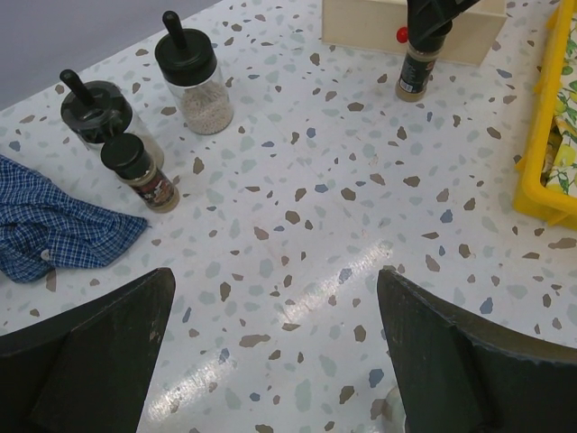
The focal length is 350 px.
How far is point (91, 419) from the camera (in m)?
0.09
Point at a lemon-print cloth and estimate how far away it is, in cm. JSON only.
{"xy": [562, 180], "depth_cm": 35.8}
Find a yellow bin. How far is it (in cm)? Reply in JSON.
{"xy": [552, 207], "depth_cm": 33.7}
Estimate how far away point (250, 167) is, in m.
0.43
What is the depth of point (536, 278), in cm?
36.3
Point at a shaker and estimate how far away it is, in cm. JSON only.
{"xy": [185, 56], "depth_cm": 36.4}
